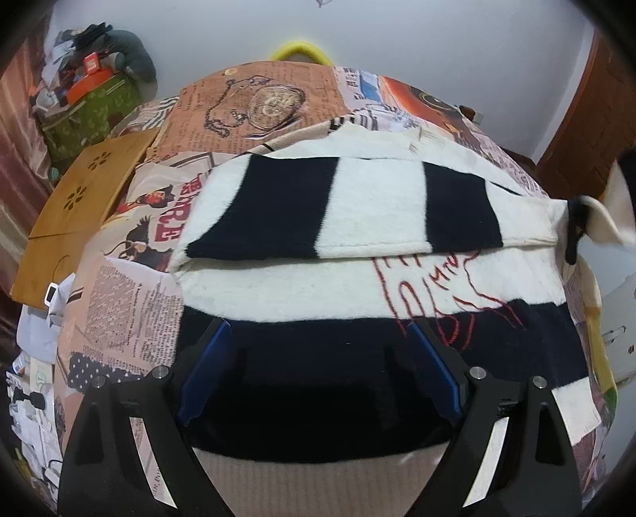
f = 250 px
Seen from the camera, the spot at 275,86 lies at a depth of 44.8 centimeters.
Seen from the camera, the spot at 406,311 lies at a depth of 17.1 centimeters.
Seen from the camera, the spot at 274,227 lies at a depth of 20.6 centimeters.
Seen from the camera, the spot at 182,80 lies at a depth of 98.4 centimeters.
Seen from the camera, the spot at 515,288 lies at a depth of 18.8 centimeters.
Seen from the camera, the spot at 510,141 lies at a depth of 139.8 centimeters.
The camera sees the spot at 258,418 at a depth of 12.3 centimeters.
